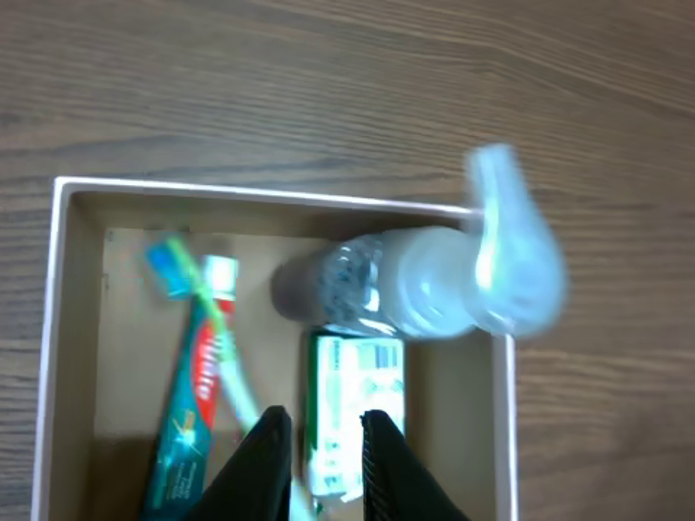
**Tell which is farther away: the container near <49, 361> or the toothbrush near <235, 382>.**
I think the toothbrush.

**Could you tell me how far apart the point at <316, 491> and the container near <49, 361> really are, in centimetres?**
Best guess: 15.7 centimetres.

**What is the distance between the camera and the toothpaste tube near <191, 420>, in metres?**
Looks like 0.241 metres.

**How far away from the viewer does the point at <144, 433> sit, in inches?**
9.7 inches.

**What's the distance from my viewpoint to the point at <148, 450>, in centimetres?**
Roughly 24.8 centimetres from the viewpoint.

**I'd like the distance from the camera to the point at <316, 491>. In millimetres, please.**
I'd estimate 250 millimetres.

